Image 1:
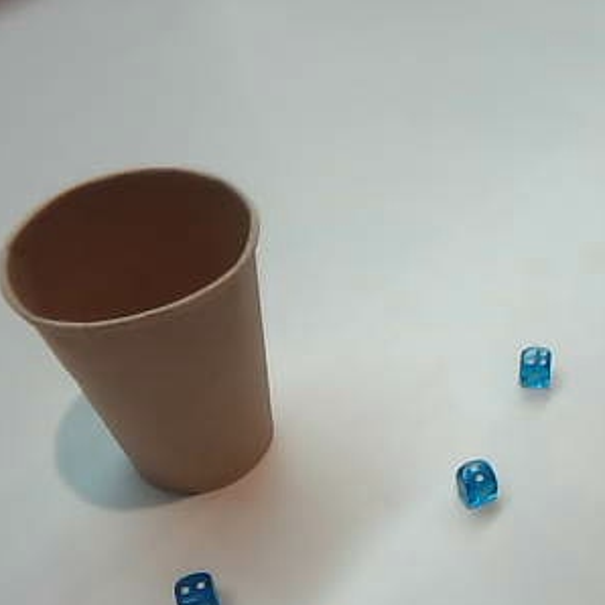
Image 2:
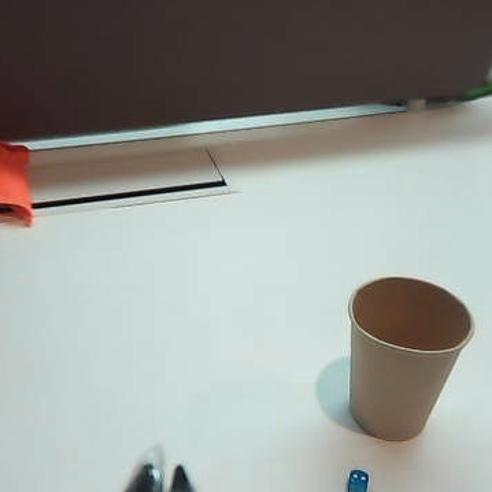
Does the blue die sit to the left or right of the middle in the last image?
right
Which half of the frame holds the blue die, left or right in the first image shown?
left
